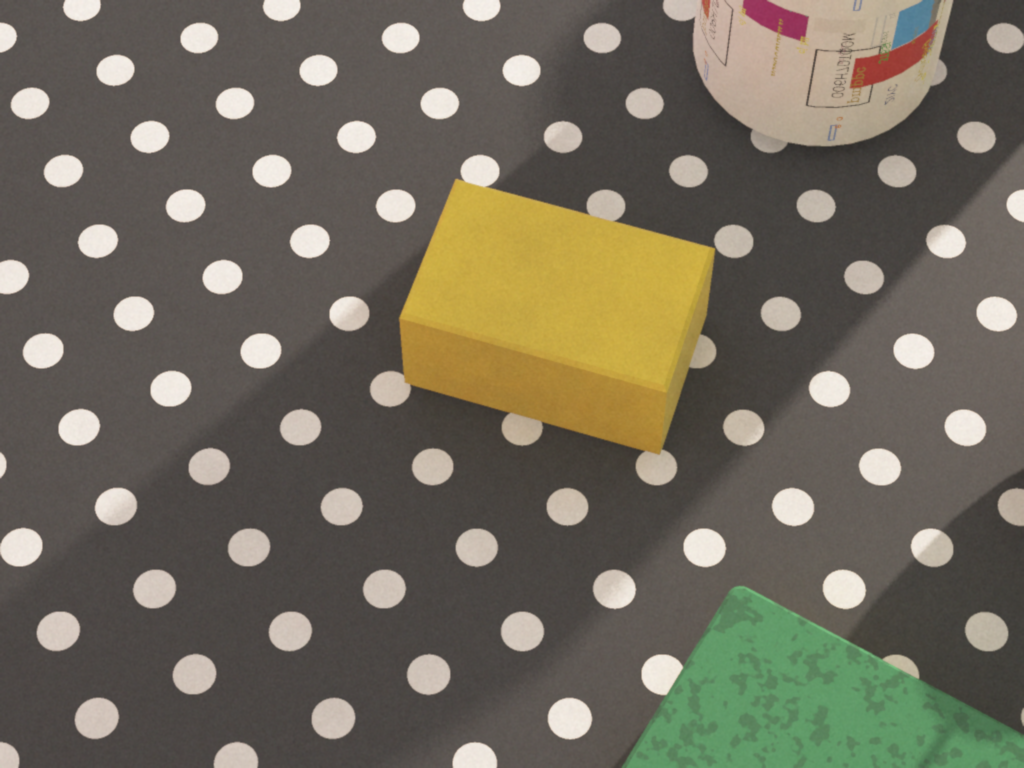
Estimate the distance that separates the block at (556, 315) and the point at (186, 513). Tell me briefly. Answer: Measured in 3D, the distance from the block at (556, 315) to the point at (186, 513) is 10.2 centimeters.
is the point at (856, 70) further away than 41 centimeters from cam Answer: yes
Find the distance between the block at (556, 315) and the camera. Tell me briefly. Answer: Relative to the camera, the block at (556, 315) sits at a depth of 57.6 centimeters.
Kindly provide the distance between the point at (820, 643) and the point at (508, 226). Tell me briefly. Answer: From the point at (820, 643) to the point at (508, 226) it is 12.8 centimeters.
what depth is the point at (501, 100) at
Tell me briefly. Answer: In this image, the depth of the point at (501, 100) is roughly 64.8 centimeters.
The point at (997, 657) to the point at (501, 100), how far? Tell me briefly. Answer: distance from the point at (997, 657) to the point at (501, 100) is roughly 20.0 centimeters
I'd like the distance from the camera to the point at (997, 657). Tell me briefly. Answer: The point at (997, 657) sits 56.8 centimeters from the camera.
